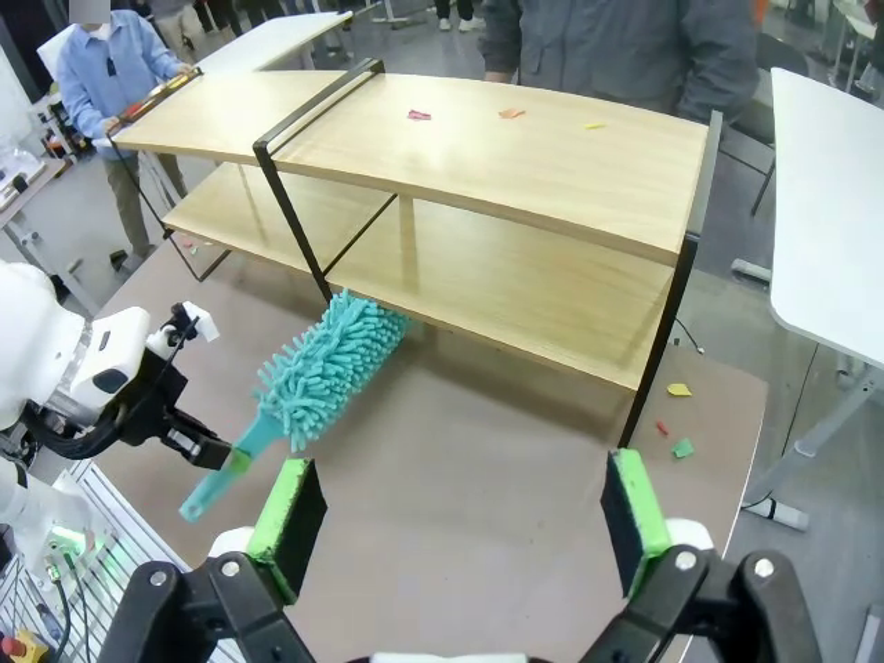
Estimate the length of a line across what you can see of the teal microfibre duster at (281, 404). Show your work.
Actual span ≈ 8.4 cm
Edges: (263, 386), (316, 438)
Span in the image = √((316 - 263)² + (438 - 386)²) = 74 px
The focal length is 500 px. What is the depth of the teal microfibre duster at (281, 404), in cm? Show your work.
Depth = focal length × actual span / span in the image = 500 × 8.4 / 74 = 56.8 cm
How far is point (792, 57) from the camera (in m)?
1.539
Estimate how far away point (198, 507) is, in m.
0.462
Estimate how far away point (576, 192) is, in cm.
36.3
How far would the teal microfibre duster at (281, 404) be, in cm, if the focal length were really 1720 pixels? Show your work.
Depth = focal length × actual span / span in the image = 1720 × 8.4 / 74 = 195.2 cm
